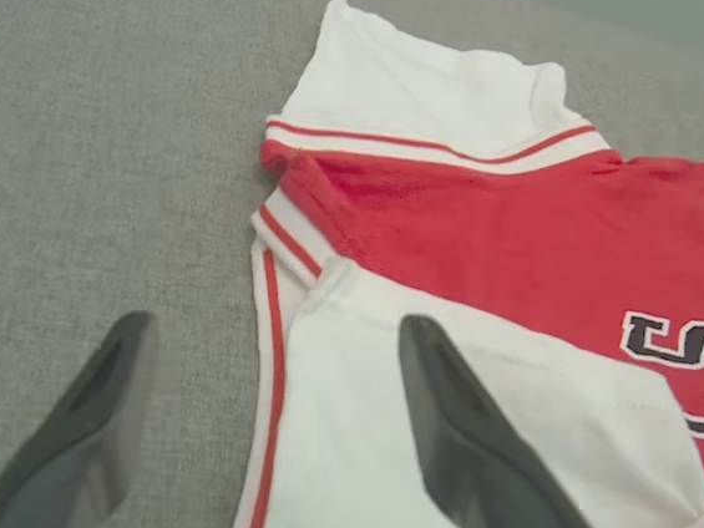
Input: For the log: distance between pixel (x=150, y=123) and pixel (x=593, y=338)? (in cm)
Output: 18.6 cm
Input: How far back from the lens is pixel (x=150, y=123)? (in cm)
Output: 23.4 cm
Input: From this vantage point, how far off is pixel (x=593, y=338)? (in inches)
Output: 9.2 in
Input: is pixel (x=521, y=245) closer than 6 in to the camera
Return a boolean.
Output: false
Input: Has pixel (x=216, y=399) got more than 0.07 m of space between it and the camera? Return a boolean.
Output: true
